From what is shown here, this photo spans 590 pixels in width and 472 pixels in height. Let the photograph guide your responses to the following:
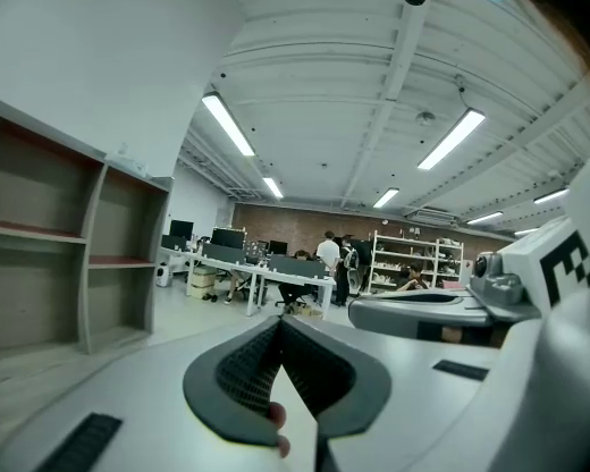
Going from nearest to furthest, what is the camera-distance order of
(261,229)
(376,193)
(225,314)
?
1. (225,314)
2. (376,193)
3. (261,229)

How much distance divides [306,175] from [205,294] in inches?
130.97

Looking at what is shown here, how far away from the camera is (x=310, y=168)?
3.536m

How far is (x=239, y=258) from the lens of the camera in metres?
2.594

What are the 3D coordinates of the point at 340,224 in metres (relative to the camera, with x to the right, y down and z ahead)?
(1.340, -0.343, 4.959)

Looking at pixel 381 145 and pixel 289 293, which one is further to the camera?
pixel 289 293

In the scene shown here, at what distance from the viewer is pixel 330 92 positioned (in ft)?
5.224

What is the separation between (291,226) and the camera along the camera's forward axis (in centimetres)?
496.7

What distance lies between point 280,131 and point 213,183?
280.8cm

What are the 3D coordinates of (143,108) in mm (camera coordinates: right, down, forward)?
(-553, -483, 402)

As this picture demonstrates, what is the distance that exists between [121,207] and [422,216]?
616.1 centimetres

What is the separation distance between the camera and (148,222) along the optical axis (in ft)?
1.692

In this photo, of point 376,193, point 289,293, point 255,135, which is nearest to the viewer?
point 255,135

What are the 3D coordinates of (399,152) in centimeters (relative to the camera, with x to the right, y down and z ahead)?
(175.8, -135.4, 248.2)

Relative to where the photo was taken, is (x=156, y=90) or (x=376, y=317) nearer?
(x=376, y=317)

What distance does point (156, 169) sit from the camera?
0.544 metres

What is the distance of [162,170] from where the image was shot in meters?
0.580

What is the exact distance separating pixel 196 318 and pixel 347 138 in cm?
341.1

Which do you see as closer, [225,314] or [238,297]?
[225,314]

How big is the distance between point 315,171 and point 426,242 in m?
3.894

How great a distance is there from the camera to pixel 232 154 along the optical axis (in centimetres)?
318.2

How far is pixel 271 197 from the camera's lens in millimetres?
4966

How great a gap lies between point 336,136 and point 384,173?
1478mm
